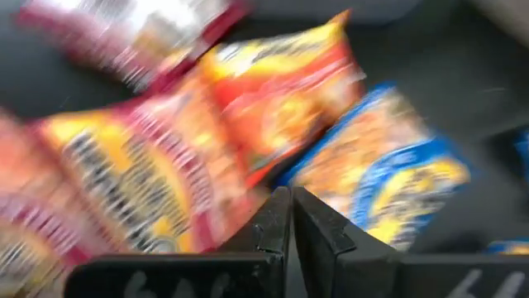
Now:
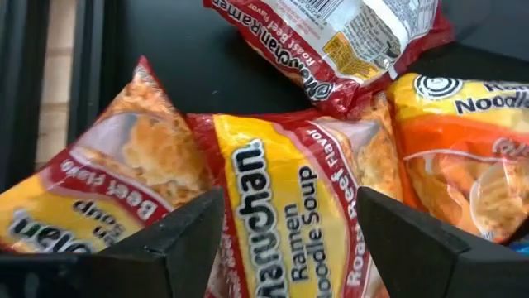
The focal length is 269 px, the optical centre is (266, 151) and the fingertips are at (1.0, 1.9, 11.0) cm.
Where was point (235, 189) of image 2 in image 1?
[77, 170]
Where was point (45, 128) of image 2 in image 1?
out of view
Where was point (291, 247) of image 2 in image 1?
[144, 198]
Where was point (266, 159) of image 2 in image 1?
[101, 139]
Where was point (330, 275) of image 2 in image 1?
[180, 203]
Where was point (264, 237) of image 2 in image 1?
[116, 197]
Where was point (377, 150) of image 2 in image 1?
[194, 110]
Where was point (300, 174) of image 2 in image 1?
[129, 145]
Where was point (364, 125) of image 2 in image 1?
[179, 95]
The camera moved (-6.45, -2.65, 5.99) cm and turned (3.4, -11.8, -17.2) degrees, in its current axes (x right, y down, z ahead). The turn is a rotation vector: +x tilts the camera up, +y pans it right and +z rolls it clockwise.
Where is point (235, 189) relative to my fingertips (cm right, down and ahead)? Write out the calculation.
Same point in image 1: (77, 170)
Lens distortion: small
With the camera's turn undone = (77, 170) rotated by (-3.4, 11.8, 17.2) degrees = (150, 140)
Disparity in x = 150 − 235 = -85 px
Pixels from centre = 150 − 266 = -116 px
Depth = (focal length × move right − pixels from centre × move ahead) ÷ disparity = (269 × (-6.45) − (-116) × 5.99) ÷ (-85) = (-1735.05 − (-694.84)) ÷ (-85) = -1040.21 ÷ (-85) = 12.2 cm
Right of the camera = (x − centre x) × depth ÷ focal length = (235 − 266) × 12.2 ÷ 269 = -1.4 cm
Down from the camera = (y − centre y) × depth ÷ focal length = (189 − 151) × 12.2 ÷ 269 = 1.7 cm
From the fingertips = (right, down, depth) − fingertips = (-1.4, 1.7, 12.2) − (1.0, 1.9, 11.0) = (-2.4, -0.2, 1.2) cm
Would the fingertips close on that exact spot? maybe
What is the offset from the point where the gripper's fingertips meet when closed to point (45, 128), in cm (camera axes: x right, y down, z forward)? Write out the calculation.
Same point in image 1: out of view, so can't triangulate
Depth ≈ 17.6 cm
Right of the camera ≈ -14.7 cm
Down from the camera ≈ -1.5 cm
From the fingertips = (right, down, depth) − fingertips = (-14.7, -1.5, 17.6) − (1.0, 1.9, 11.0) = (-15.7, -3.4, 6.6) cm
Would the fingertips close on that exact spot? no
